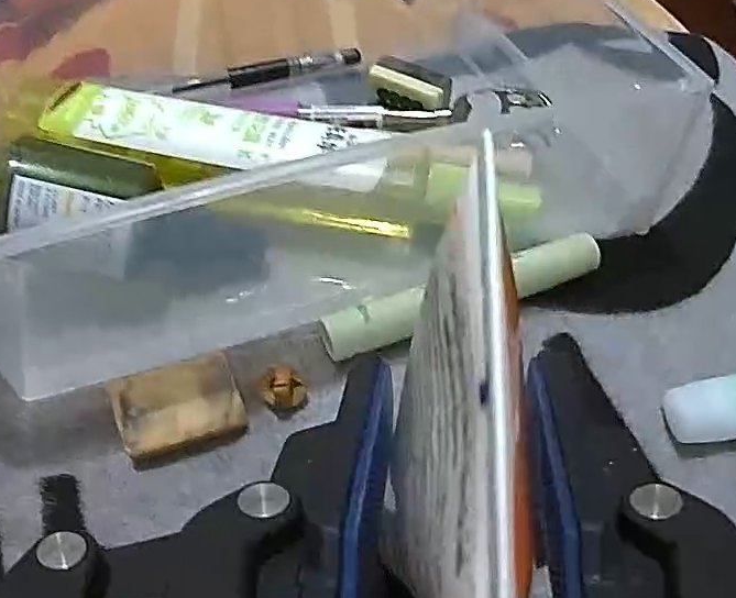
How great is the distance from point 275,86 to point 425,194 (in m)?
0.14

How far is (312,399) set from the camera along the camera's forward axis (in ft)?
0.71

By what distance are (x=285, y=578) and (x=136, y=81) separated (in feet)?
0.88

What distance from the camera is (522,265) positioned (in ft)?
0.77

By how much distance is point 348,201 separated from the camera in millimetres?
190

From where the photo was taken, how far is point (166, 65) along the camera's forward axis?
0.949ft

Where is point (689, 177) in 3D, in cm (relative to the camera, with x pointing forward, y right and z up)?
(28.3, 14.7, 5.4)

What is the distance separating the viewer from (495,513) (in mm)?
81

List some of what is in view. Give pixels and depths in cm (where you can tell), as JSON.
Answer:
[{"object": "orange sunscreen tube", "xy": [469, 428]}, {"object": "pale green tube", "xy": [556, 266], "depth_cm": 23.7}, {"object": "clear plastic bin", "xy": [287, 153]}, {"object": "tan packet", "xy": [177, 422], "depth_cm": 19.8}]

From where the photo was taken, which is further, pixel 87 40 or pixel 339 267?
pixel 87 40

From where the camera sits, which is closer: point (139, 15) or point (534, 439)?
point (534, 439)

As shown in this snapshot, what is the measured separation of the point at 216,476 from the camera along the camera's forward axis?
0.20 metres

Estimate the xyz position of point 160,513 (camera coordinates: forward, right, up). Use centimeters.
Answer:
(18.9, -6.3, -6.5)

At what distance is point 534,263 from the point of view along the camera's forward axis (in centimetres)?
23.5

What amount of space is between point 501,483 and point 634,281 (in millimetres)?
190

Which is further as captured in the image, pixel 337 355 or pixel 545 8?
pixel 545 8

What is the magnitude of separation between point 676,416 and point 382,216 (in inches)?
4.54

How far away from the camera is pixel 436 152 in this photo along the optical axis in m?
0.18
